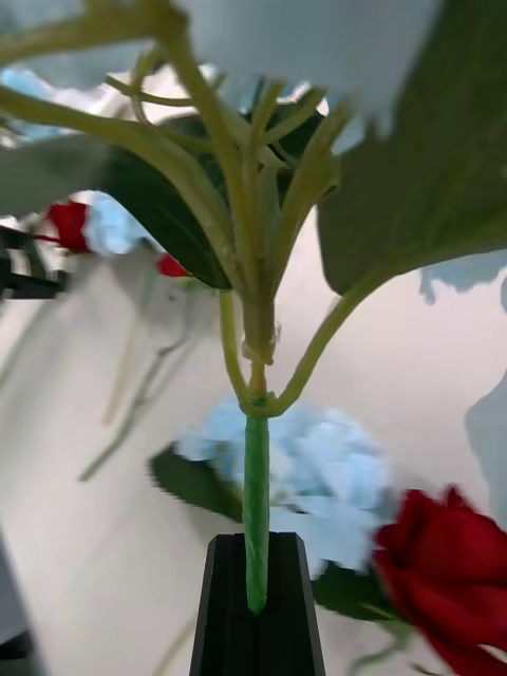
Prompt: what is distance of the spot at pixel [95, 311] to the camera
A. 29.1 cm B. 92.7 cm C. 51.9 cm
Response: C

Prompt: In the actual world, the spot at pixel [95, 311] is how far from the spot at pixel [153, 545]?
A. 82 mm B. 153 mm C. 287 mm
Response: C

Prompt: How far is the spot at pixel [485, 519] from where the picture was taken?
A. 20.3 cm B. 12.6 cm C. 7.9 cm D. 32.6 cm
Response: A

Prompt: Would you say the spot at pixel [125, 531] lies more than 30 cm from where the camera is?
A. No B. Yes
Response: B

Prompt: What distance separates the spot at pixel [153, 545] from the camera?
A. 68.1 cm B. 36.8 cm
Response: B

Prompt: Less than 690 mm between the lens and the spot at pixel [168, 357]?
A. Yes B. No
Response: A

